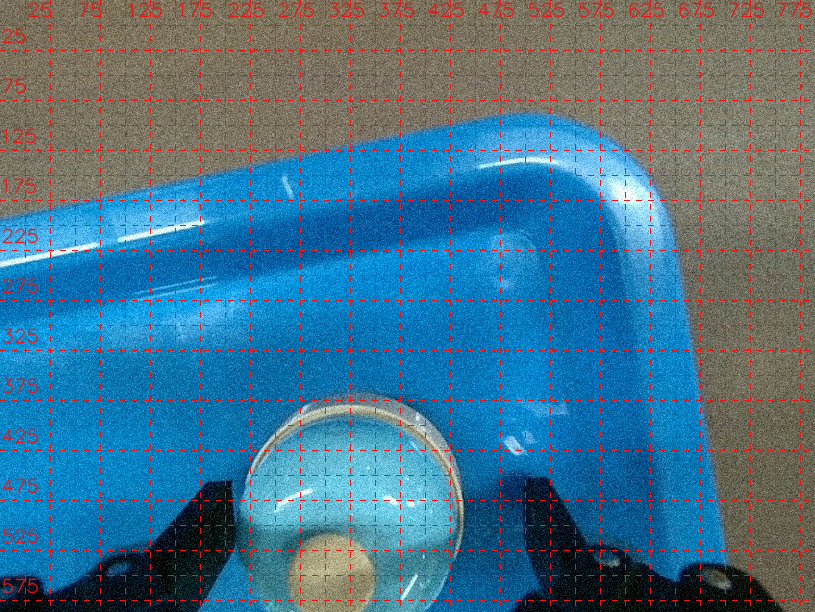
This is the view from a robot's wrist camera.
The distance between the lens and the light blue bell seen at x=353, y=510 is 115 mm.
